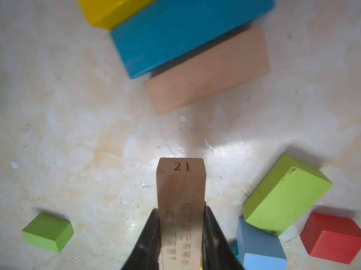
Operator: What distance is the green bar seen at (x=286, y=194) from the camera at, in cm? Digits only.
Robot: 11.3
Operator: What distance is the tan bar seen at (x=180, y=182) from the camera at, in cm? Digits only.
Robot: 7.8
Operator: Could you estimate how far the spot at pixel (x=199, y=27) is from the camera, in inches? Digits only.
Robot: 3.3
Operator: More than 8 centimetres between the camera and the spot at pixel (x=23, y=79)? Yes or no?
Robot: yes
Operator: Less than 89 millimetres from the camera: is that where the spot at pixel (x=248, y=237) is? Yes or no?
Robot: no
